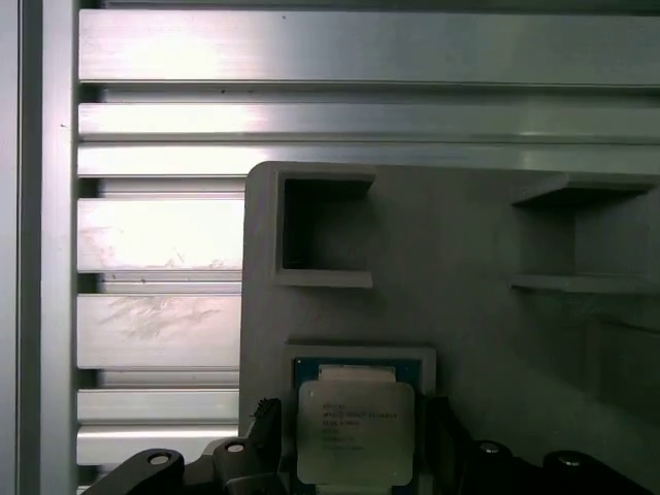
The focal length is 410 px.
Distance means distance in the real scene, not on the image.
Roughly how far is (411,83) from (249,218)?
89 mm

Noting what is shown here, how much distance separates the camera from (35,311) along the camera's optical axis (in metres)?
0.168

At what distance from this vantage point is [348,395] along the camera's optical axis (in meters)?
0.149

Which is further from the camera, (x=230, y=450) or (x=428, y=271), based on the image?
(x=428, y=271)

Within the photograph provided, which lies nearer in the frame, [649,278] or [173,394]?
[649,278]

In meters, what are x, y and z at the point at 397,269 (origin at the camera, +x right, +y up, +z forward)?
(0.028, -0.007, 0.166)

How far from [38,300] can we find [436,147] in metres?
0.179

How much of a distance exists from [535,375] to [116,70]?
216mm

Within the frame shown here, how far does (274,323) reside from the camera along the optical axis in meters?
0.164

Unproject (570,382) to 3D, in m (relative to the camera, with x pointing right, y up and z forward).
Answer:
(0.099, -0.053, 0.166)

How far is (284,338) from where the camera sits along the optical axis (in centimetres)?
16.4

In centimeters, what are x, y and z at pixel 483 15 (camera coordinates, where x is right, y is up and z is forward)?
(6.6, 10.2, 17.3)

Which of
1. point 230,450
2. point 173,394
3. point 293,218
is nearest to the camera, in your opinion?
point 230,450

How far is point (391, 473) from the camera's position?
14.9cm

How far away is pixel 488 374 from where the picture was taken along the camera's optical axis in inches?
6.52

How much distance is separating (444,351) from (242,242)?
3.66 inches

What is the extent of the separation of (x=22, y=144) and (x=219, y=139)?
0.082 meters

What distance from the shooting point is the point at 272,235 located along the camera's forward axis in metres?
0.126

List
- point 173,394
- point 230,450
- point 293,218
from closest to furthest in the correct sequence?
point 230,450, point 293,218, point 173,394

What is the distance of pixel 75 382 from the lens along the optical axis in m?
0.170

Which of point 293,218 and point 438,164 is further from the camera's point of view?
point 438,164

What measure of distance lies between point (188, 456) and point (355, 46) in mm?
185

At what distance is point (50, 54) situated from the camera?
17.0cm
